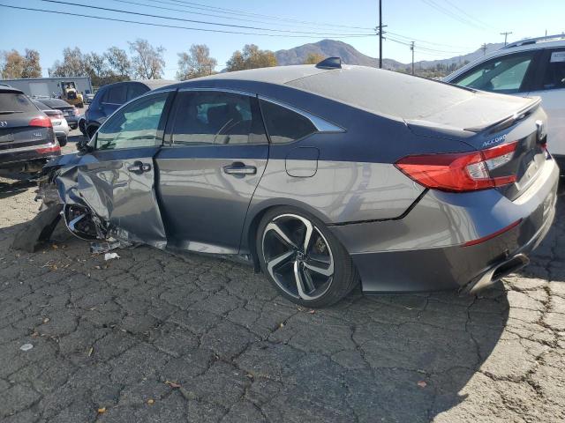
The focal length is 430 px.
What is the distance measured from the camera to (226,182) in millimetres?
3143

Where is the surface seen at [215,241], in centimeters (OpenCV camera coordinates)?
(-52, 24, 341)

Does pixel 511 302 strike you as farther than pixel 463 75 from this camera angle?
No

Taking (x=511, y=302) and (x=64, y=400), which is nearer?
(x=64, y=400)

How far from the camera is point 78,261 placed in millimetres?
4363

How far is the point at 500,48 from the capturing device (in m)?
5.30

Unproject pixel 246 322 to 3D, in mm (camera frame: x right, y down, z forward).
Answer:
(-247, 771, 2996)

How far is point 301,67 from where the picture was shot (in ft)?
11.8

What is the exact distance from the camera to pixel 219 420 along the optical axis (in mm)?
2133

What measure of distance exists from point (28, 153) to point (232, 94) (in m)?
5.38

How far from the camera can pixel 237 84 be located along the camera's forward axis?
322cm

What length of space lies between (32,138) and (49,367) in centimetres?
566

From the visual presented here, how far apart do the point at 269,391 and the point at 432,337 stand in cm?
105

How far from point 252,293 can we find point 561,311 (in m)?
2.12

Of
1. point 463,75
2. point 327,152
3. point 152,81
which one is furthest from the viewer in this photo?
point 152,81

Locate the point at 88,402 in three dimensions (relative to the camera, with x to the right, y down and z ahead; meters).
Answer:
(-1.05, 1.03, 2.34)

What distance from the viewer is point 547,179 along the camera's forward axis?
283 centimetres

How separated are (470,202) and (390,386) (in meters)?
1.05

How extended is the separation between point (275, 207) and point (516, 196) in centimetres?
145

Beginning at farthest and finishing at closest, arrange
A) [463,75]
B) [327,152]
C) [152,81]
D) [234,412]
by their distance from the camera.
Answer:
[152,81]
[463,75]
[327,152]
[234,412]

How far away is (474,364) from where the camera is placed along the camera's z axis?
2367 millimetres

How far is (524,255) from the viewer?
248 cm

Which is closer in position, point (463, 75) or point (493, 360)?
point (493, 360)
